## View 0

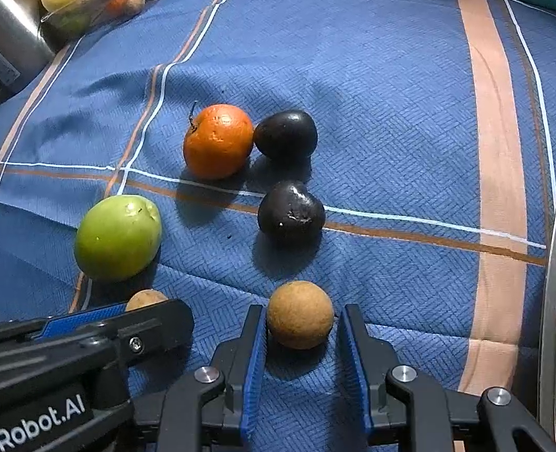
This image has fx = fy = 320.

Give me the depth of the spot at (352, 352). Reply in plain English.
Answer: 9.2 cm or so.
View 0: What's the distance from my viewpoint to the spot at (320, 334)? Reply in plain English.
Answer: Estimated at 11.1 cm.
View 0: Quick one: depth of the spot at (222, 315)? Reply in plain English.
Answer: The spot at (222, 315) sits about 13.7 cm away.
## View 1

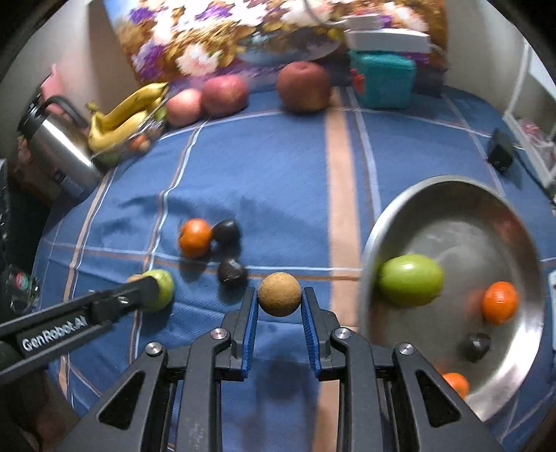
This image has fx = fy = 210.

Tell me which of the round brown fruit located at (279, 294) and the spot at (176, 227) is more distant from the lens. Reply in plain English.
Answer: The spot at (176, 227) is deeper.
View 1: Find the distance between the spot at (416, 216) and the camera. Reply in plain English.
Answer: Close to 16.1 cm.
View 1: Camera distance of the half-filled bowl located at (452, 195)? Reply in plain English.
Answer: The depth is 15.3 cm.
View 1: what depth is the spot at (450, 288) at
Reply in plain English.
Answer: Depth: 14.2 cm.
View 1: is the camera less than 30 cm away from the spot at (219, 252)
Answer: Yes
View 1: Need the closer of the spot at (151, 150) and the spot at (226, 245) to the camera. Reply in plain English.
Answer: The spot at (226, 245) is closer to the camera.
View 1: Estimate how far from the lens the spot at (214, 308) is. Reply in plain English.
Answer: About 18.1 cm from the camera.
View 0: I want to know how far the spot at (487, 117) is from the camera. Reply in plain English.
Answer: About 13.5 cm from the camera.
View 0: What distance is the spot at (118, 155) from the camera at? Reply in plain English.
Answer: I'd estimate 18.9 cm.
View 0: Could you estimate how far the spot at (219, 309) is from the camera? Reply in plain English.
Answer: I'd say 13.9 cm.
